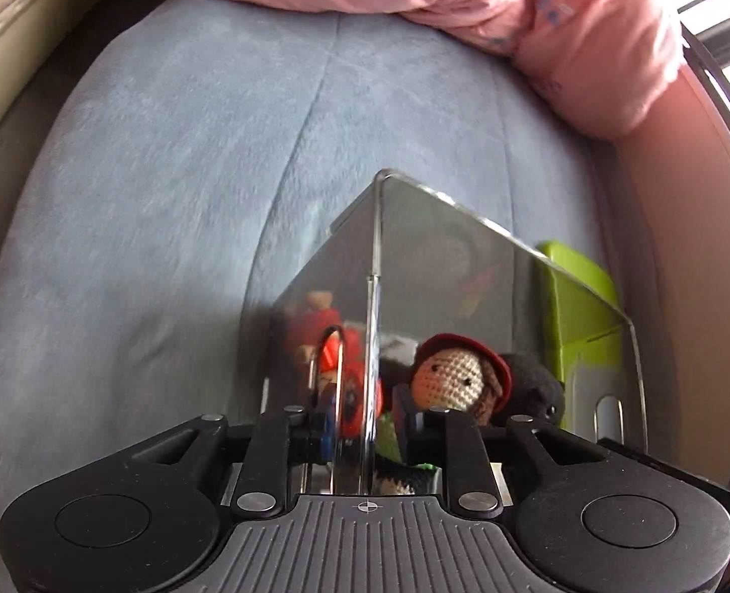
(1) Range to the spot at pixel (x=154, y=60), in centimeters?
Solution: 25.4cm
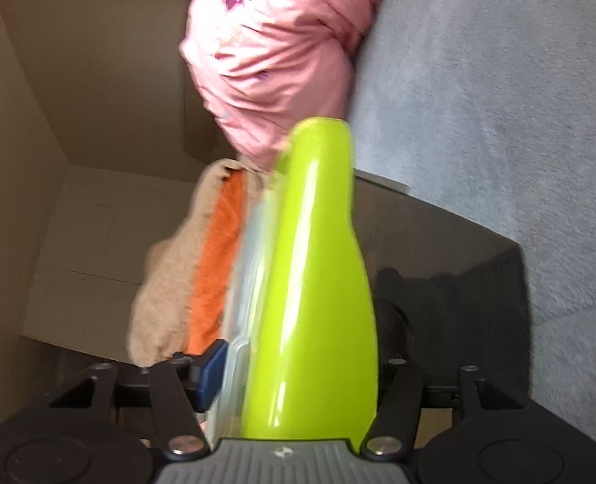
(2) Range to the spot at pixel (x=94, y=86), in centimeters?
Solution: 213.7cm
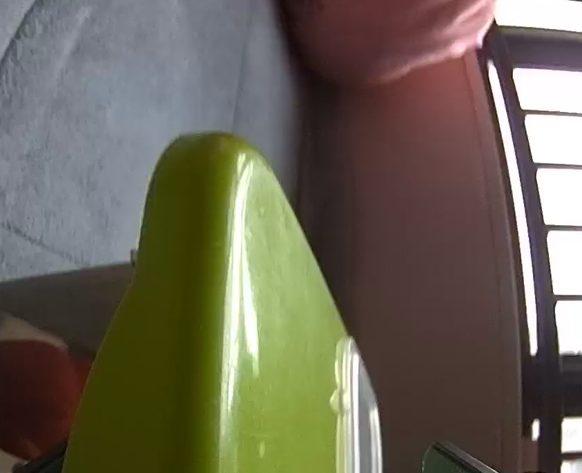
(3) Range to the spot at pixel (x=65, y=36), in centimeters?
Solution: 24.5cm
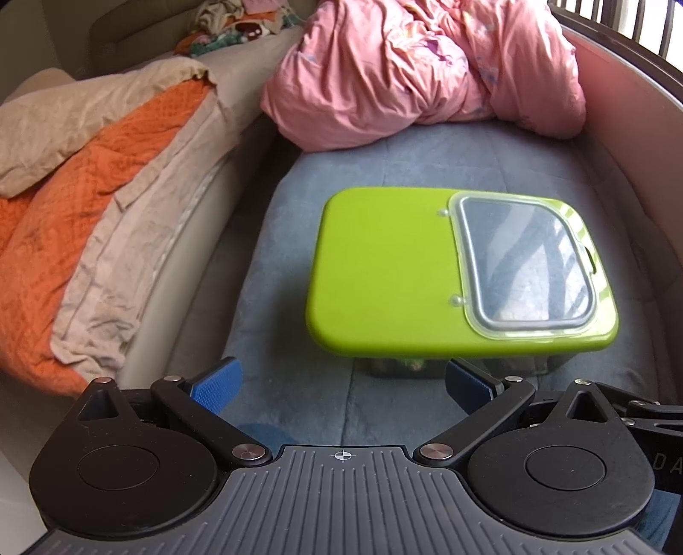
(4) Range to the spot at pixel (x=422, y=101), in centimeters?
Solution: 61.0cm
